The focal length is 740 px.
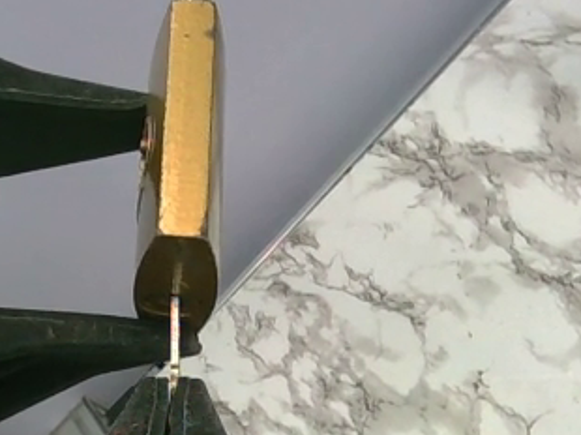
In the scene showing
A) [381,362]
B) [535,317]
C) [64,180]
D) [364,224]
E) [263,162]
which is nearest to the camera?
[535,317]

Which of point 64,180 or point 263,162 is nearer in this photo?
point 64,180

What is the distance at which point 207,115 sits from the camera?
135 mm

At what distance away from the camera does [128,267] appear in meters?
0.684

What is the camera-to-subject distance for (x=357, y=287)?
2.067 ft

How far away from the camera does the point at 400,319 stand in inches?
23.21

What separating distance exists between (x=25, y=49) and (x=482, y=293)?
1.300 feet

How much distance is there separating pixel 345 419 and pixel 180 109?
1.504ft

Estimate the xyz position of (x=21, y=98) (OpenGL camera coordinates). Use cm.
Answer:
(-6.0, 2.7, -16.2)

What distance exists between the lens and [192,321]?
16.4 centimetres

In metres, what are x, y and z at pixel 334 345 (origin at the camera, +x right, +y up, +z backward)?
(0.036, -0.106, -0.605)

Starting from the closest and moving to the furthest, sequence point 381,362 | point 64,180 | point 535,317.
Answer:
point 535,317, point 381,362, point 64,180

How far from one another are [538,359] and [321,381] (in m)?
0.166

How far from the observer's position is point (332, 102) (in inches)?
29.77

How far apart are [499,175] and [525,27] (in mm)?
175

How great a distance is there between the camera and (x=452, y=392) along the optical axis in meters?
0.527

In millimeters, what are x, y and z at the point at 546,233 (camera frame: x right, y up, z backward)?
(189, -13, -573)

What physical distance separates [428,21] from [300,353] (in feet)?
1.242

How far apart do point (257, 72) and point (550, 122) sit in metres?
0.255

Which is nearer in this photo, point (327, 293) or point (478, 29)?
point (327, 293)

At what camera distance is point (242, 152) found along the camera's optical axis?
715mm

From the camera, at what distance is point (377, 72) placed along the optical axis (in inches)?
30.50
